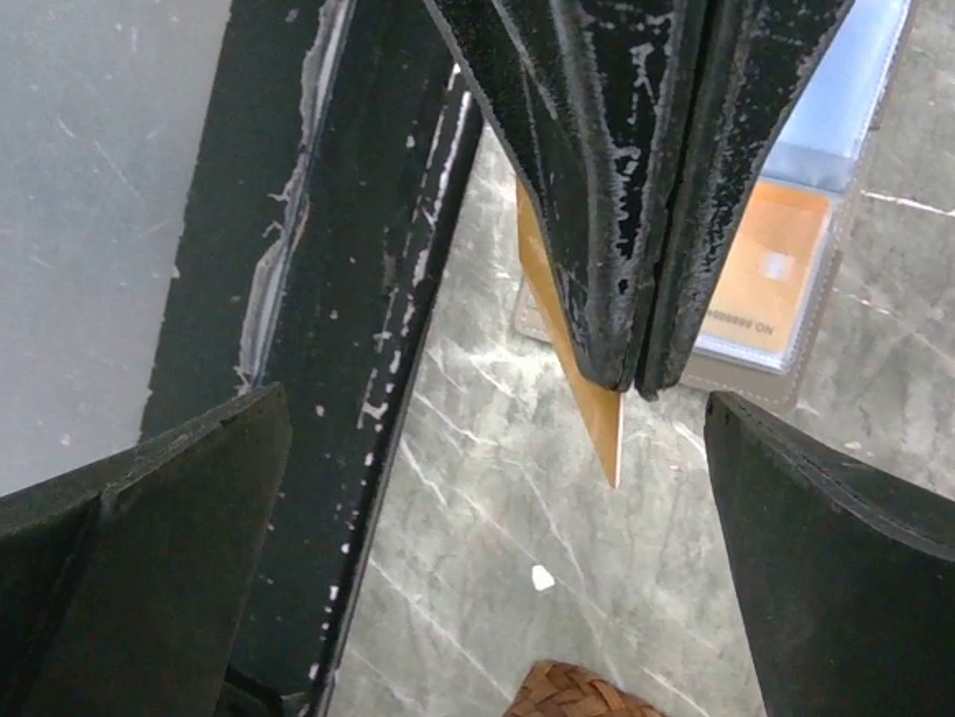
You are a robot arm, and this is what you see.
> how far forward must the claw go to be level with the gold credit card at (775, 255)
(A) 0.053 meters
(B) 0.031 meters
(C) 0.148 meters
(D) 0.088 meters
(D)
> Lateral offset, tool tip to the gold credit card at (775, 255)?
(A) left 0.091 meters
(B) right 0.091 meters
(B)
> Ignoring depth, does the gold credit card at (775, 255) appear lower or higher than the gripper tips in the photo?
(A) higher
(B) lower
(A)
